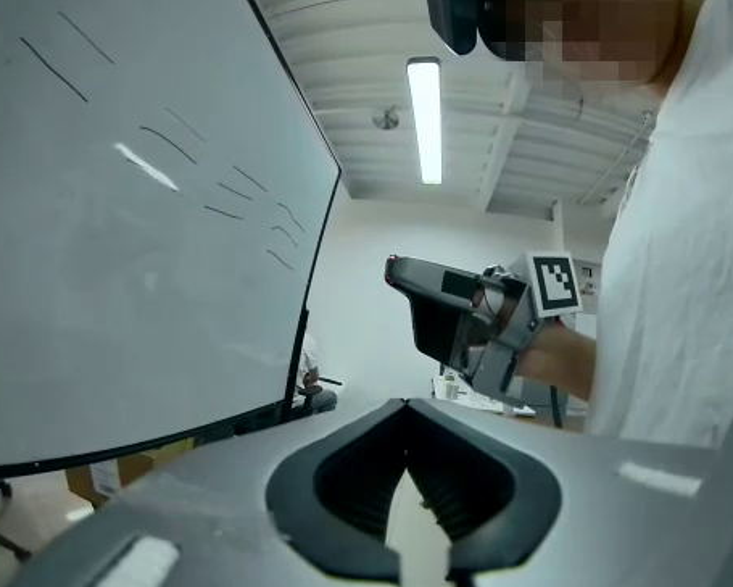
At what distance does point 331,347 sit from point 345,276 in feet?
2.59

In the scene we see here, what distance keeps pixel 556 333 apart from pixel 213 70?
0.72 m

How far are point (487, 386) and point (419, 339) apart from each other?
8.7 cm

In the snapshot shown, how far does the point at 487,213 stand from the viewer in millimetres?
2582

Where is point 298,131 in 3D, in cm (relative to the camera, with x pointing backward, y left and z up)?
(-65.4, 22.2, 49.7)

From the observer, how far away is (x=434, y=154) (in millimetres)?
1641

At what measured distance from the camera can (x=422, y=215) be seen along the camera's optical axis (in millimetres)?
2728

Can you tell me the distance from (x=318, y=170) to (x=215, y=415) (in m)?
0.81

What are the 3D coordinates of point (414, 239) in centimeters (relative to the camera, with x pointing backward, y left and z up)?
(-268.0, -54.8, 61.5)

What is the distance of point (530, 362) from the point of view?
0.22 metres

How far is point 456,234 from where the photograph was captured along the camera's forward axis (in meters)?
2.60

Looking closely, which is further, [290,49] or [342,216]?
[342,216]

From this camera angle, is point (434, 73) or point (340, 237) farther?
point (340, 237)

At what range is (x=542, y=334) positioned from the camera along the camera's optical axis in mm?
215

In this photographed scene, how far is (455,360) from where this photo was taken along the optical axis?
0.25 meters

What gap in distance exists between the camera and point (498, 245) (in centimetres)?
248.3

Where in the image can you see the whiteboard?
(68,178)
